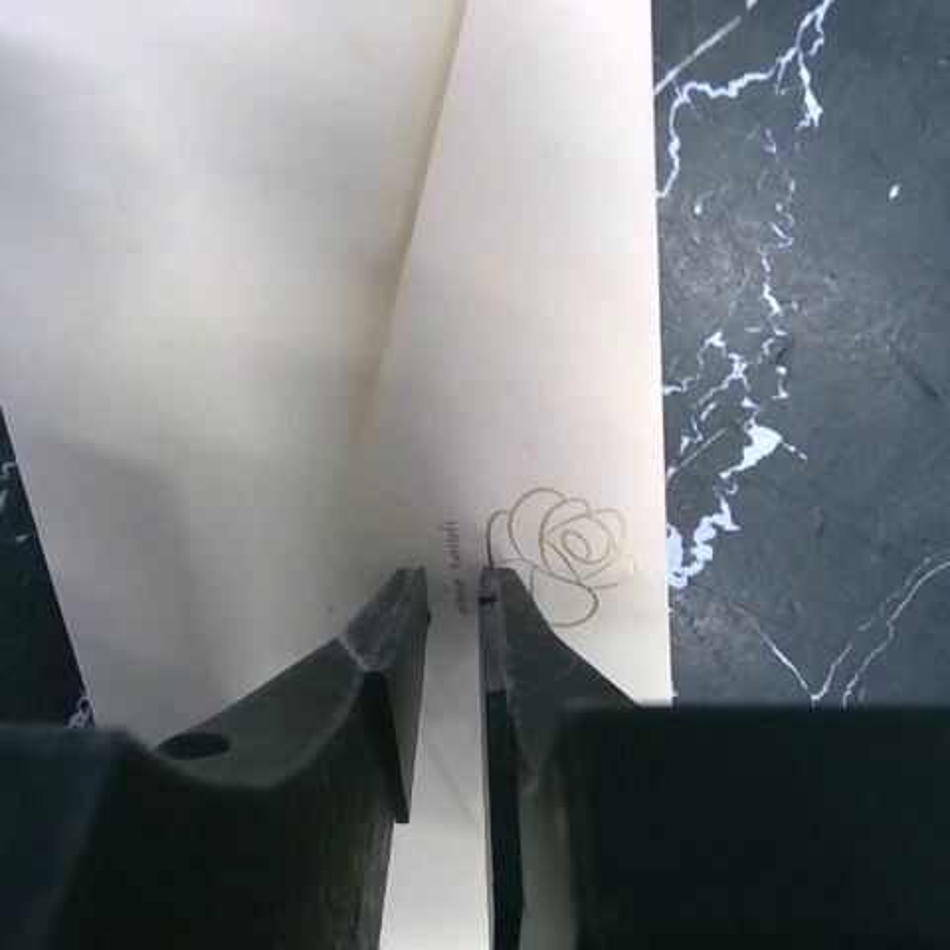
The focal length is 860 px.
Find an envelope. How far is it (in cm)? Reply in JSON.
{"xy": [301, 202], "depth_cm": 13.4}
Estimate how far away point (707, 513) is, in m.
0.149
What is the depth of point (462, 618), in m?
0.156
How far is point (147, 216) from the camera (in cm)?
13.5
